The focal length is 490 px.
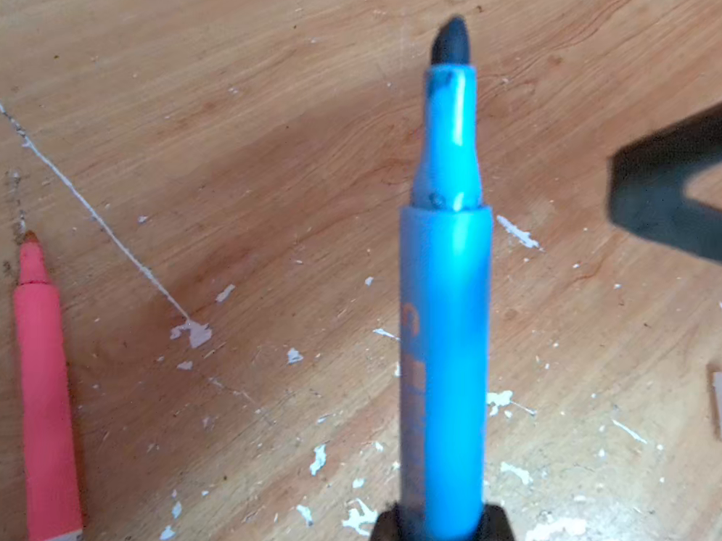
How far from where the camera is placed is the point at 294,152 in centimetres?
27.4

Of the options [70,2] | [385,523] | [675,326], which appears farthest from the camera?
[70,2]

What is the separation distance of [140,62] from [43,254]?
0.110 meters

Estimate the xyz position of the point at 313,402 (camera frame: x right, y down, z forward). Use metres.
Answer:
(-0.020, 0.056, 0.231)

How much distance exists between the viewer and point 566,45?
328mm

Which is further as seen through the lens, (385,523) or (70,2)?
(70,2)

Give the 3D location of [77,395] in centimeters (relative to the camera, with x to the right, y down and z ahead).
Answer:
(-11.5, 4.8, 22.4)

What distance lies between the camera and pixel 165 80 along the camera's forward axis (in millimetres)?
280

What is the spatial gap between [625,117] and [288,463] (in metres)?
0.291

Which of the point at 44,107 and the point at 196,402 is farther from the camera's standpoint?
the point at 44,107

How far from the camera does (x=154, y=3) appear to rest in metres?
0.296

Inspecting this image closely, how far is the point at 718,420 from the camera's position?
0.246 metres

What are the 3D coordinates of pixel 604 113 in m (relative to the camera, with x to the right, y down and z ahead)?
(0.167, -0.100, 0.311)

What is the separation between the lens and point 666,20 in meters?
0.351

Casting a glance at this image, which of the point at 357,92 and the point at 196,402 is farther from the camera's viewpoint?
the point at 357,92

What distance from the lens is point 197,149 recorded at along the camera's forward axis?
10.54 inches

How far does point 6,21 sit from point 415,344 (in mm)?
308

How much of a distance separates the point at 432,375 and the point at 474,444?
14mm

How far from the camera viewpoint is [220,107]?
278mm

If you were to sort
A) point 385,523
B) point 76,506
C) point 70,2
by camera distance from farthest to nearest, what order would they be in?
1. point 70,2
2. point 76,506
3. point 385,523

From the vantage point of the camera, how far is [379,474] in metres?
0.223

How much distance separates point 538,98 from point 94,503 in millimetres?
308

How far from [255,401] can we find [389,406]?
61 millimetres
